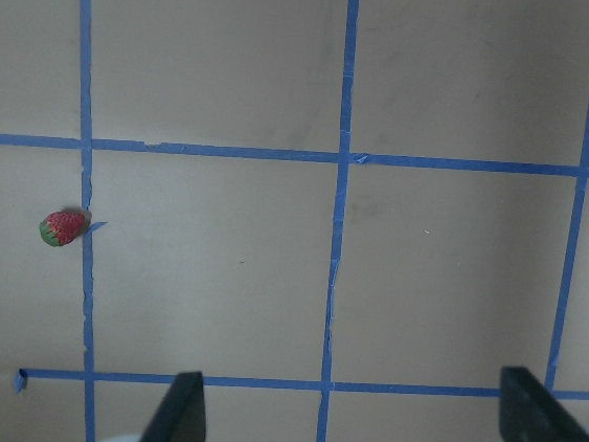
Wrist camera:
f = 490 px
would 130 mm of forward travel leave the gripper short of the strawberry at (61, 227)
yes
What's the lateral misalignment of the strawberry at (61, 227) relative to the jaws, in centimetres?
left 24.5 cm
